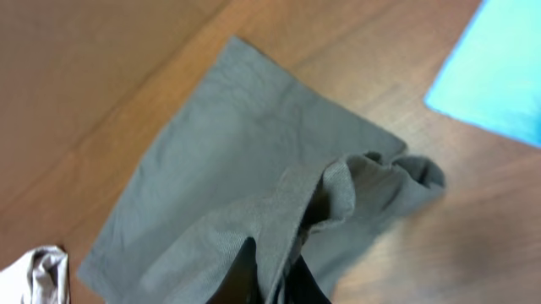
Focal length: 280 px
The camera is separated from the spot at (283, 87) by 36.0 cm.
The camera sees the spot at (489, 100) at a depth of 25.0 cm.
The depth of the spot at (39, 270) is 54.5 cm.
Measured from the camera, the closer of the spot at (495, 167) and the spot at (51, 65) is the spot at (495, 167).
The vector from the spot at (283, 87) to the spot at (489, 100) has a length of 21.8 cm.
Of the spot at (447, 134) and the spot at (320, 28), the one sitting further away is the spot at (320, 28).
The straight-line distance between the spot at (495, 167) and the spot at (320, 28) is 24.1 cm.
